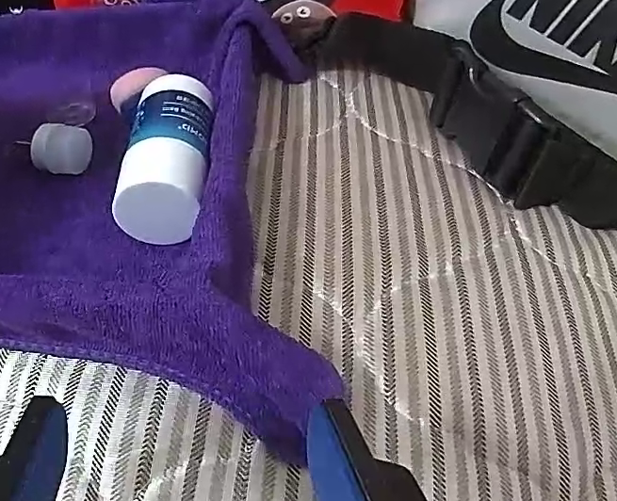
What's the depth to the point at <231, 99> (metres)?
Around 0.249 m.
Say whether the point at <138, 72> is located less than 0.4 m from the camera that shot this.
Yes
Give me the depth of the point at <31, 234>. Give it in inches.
Roughly 9.0 in from the viewpoint.
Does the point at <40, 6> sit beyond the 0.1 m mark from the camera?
Yes
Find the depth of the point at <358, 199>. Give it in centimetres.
It's roughly 26.3 cm from the lens.
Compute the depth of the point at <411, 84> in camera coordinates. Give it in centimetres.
Estimated at 32.6 cm.
